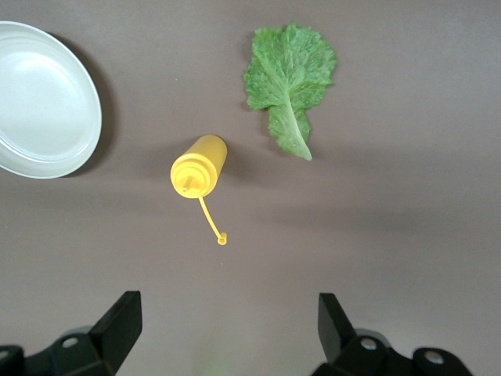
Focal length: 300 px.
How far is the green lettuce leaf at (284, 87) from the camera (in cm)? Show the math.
Physical span ≈ 14.1 cm
Endpoints: (271, 136), (302, 26)
Span in pixels = √((302 - 271)² + (136 - 26)²) = 114 px
Distance from the camera = focal length × physical span / span in pixels = 300 × 14.1 / 114 = 37.1 cm
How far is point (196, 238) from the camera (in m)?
0.49
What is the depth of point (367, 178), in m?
0.45
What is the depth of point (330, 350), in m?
0.12
